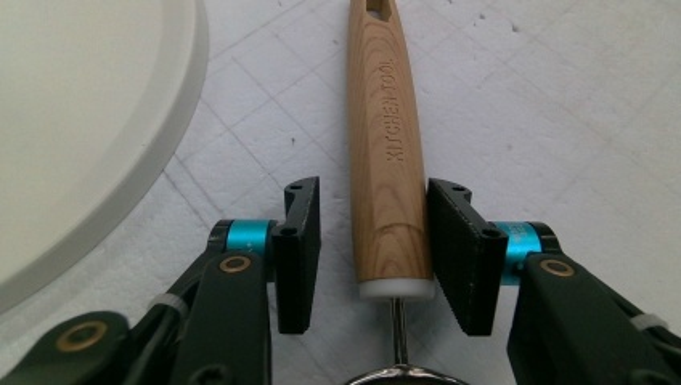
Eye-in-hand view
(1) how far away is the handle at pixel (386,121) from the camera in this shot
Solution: about 10.6 cm
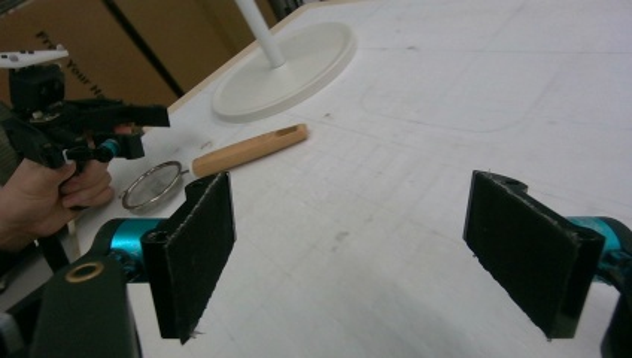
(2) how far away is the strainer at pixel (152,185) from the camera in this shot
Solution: about 36.9 cm
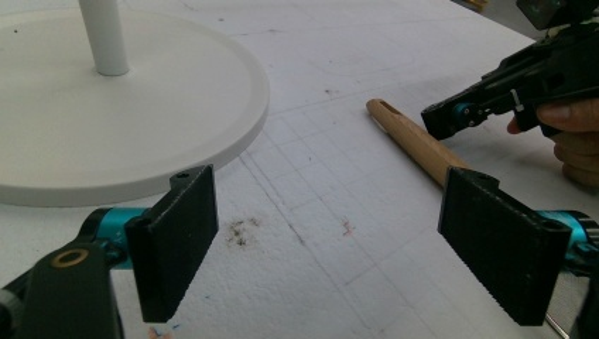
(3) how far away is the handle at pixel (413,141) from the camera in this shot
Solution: about 21.3 cm
